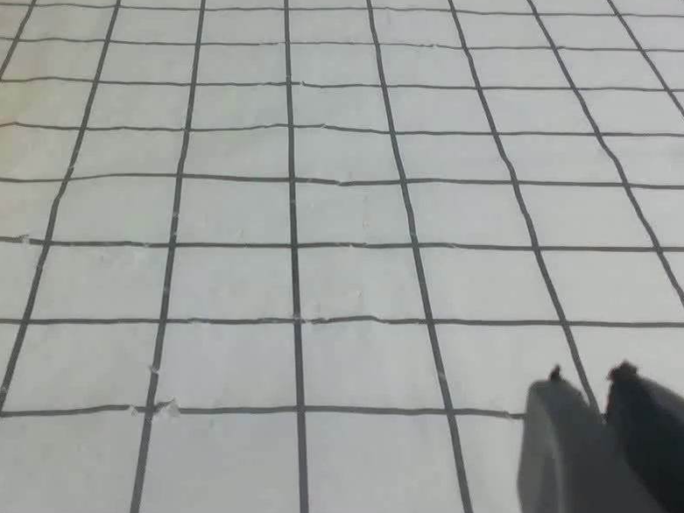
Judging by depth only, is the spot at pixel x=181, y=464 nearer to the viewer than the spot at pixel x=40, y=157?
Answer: Yes
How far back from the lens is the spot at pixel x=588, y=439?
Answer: About 4 inches
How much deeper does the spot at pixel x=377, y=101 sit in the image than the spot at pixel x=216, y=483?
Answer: About 6 inches
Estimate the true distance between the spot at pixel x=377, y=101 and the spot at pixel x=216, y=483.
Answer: About 9 inches
